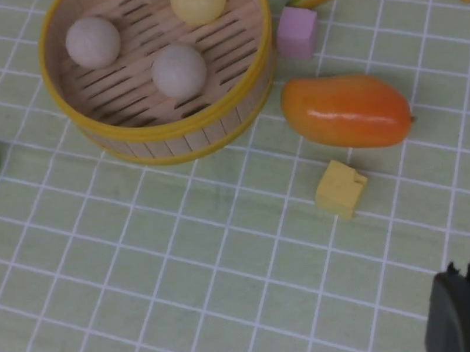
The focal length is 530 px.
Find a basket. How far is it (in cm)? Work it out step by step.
Position in the image: (152, 129)
Edge pixels: (40, 63), (274, 63)
Span in pixels = 274 - 40 = 234 px
Actual span ≈ 22.1 cm
Distance from the camera = focal length · actual span / span in pixels = 530 · 22.1 / 234 = 50.1 cm
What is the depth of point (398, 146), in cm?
49.8
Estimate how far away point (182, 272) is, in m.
0.483
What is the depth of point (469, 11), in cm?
53.6
